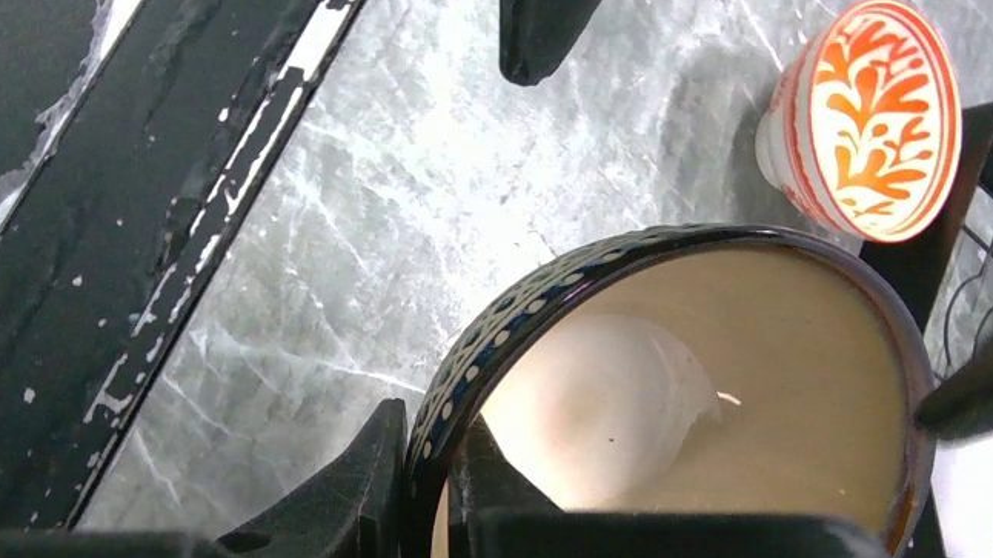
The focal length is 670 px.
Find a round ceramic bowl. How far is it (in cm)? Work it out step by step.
Pixel: (858, 129)
Endpoints: (823, 225), (920, 16)
Span in pixels = √((920 - 823)² + (225 - 16)²) = 230 px
Actual span ≈ 11.6 cm
Depth = focal length · actual span / span in pixels = 670 · 11.6 / 230 = 33.8 cm
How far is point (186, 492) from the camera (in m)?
0.246
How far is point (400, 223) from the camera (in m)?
0.276
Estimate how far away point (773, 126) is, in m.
0.329
